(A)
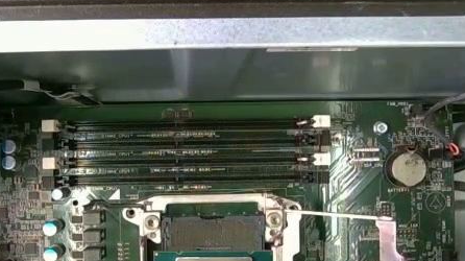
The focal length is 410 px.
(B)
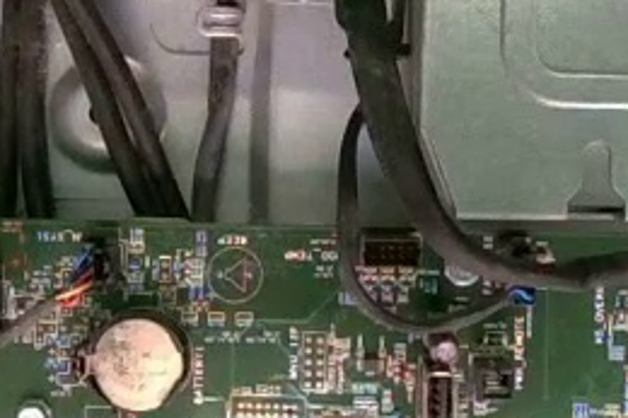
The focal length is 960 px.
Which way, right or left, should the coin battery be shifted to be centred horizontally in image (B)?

right

